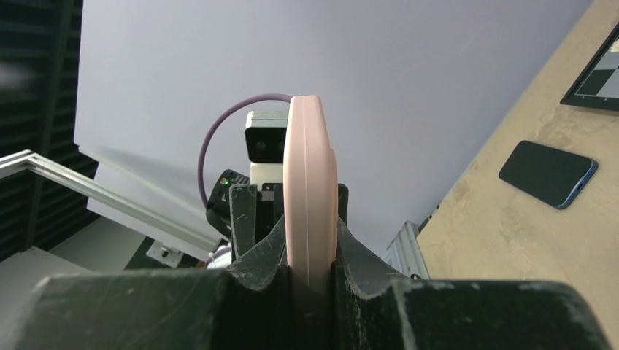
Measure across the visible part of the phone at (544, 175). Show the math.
Real size: about 7.0 cm
Edges: (534, 196), (559, 150)
Apparent size = sqrt((559 - 534)^2 + (196 - 150)^2) = 52 px
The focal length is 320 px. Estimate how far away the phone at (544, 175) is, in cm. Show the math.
Depth = focal length * real size / apparent size = 320 * 7.0 / 52 = 43.1 cm
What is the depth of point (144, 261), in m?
1.20
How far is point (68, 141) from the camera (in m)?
2.85
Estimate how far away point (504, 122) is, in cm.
59.1
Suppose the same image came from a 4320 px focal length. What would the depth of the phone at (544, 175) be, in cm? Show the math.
Depth = focal length * real size / apparent size = 4320 * 7.0 / 52 = 581.5 cm
